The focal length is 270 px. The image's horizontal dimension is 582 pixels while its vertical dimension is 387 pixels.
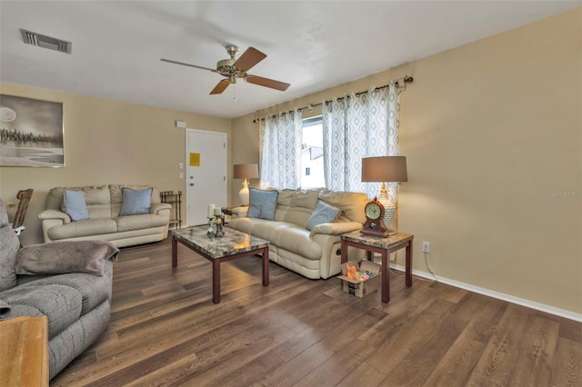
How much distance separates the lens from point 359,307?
2.26m

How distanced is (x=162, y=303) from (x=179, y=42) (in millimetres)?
2399

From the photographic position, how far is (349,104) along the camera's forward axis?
355 cm

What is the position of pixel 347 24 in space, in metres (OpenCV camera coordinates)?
(0.48, -1.43, 2.27)

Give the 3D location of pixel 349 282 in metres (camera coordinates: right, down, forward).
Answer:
(0.54, 0.82, 2.49)

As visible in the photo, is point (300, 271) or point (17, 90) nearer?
point (300, 271)

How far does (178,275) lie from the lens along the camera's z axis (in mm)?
2939

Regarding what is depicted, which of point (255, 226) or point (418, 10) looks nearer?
point (418, 10)

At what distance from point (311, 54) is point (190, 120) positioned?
3408mm

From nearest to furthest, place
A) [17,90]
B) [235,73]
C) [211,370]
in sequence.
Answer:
1. [211,370]
2. [235,73]
3. [17,90]

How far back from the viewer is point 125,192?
14.4ft

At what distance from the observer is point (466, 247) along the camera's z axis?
264 cm

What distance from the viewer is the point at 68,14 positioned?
212 cm

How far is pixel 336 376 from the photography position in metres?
1.50

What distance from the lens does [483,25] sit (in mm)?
2291

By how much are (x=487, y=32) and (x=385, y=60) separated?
905 millimetres

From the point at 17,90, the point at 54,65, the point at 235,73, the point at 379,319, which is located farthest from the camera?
the point at 17,90

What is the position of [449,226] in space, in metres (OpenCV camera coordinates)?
(1.62, 0.34, 2.75)

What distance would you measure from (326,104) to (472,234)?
95.3 inches

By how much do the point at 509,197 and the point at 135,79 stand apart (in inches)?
174

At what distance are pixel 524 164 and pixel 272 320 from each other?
2.48 meters

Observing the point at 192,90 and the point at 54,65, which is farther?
the point at 192,90

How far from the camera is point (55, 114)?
408 centimetres
